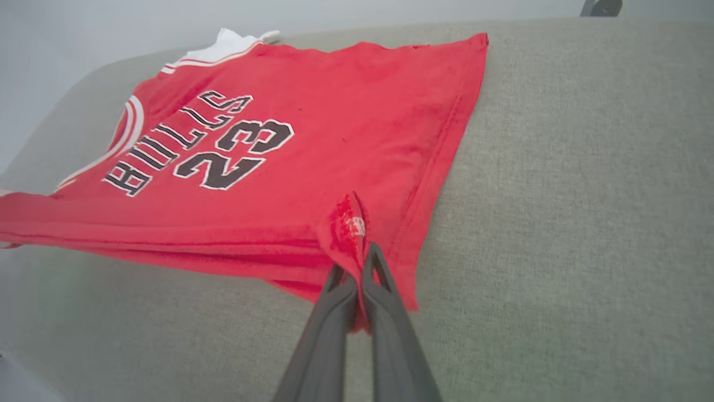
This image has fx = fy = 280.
Depth to the surface at (636, 135), please. Give it in centimetres. Answer in JSON.
=> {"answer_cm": 19.7}
Depth to the surface at (125, 382), please. Give it in centimetres. Answer in JSON.
=> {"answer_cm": 22.4}
Depth to the surface at (215, 77), please. Give it in centimetres. Answer in JSON.
=> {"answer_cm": 34.7}
